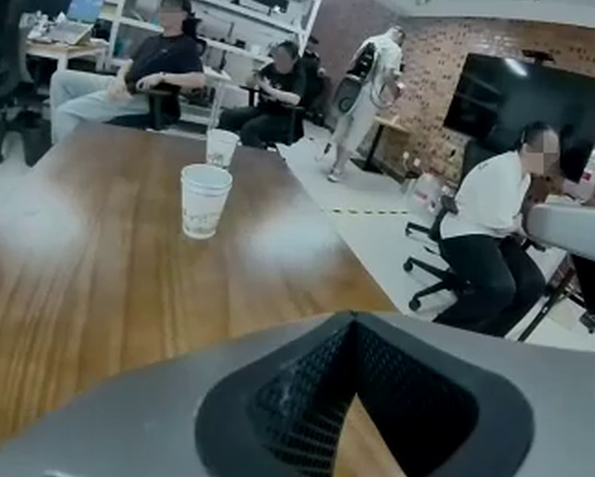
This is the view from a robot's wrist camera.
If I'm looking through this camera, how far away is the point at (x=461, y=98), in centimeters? Around 183.6 centimeters.
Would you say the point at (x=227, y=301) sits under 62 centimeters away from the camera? yes
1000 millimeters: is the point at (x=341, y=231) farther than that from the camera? yes
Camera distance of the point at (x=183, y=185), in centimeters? It's roughly 40.6 centimeters from the lens.
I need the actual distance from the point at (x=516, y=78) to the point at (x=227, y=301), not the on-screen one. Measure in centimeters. Estimated: 231.5 centimeters.
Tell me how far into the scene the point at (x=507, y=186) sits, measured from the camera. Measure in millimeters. Depth: 1093 millimeters.
